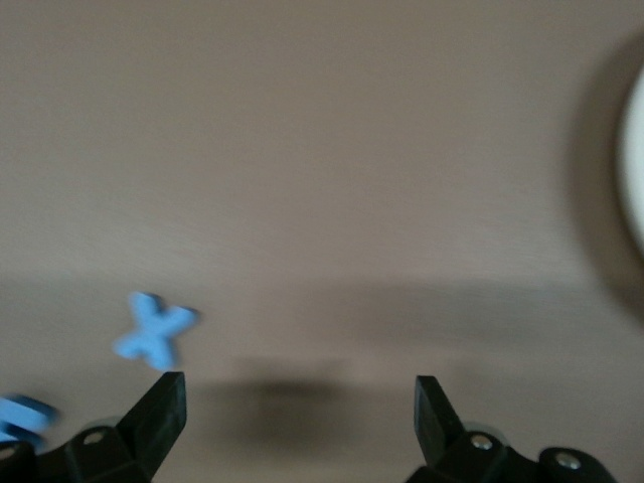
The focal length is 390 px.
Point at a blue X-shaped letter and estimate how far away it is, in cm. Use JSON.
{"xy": [153, 330], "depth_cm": 19.3}
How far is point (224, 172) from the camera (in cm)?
20.5
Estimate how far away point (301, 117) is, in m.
0.210
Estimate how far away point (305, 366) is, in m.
0.197
